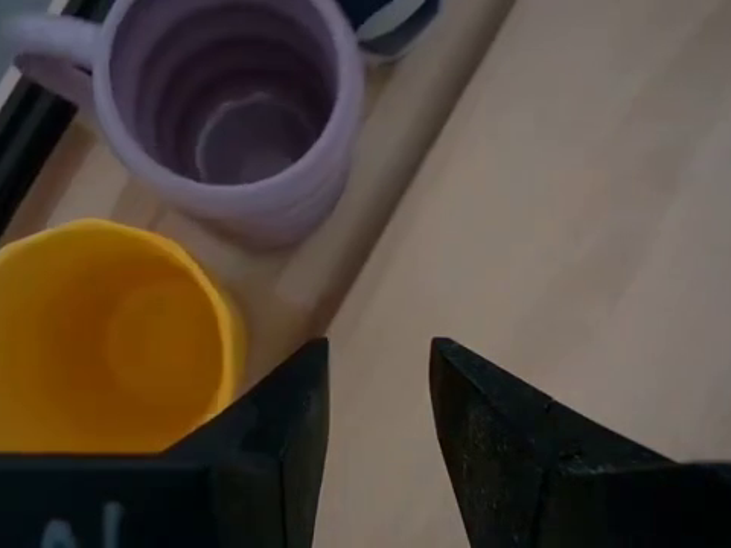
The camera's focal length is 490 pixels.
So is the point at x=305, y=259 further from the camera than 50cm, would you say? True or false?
false

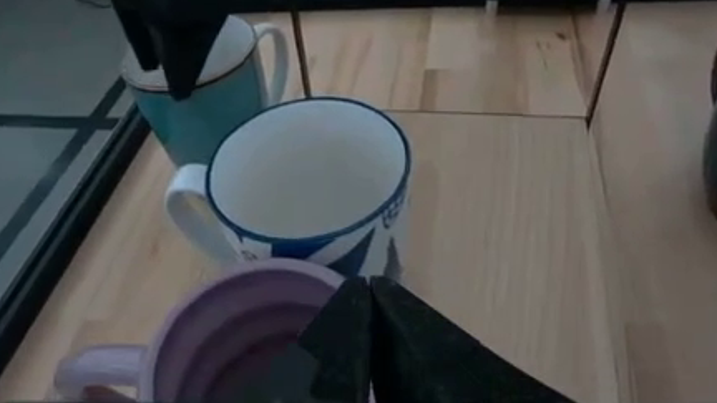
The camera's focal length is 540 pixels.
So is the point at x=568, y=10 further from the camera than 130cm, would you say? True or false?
false

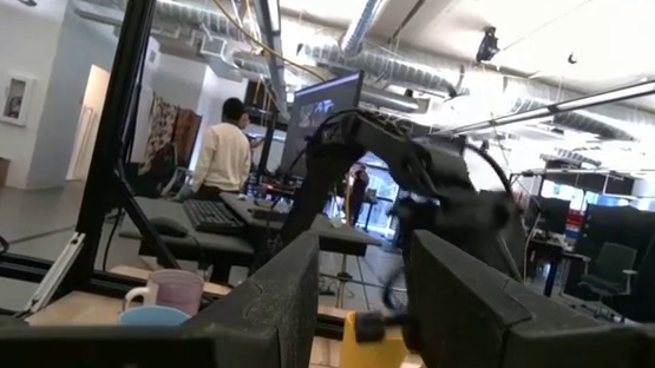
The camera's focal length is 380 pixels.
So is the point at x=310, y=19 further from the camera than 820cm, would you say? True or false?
false

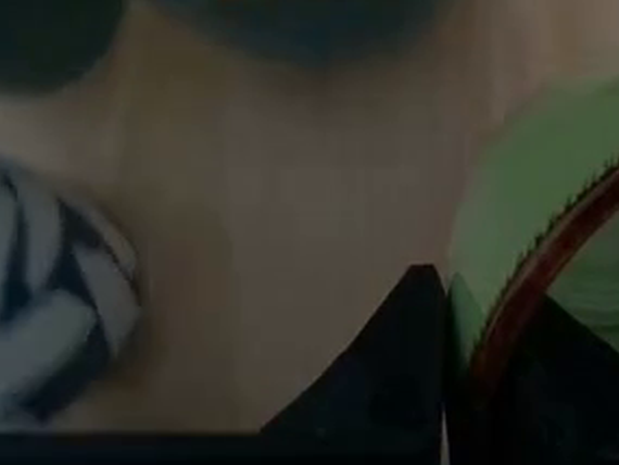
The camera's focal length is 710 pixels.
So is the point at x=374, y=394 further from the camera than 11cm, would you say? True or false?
false

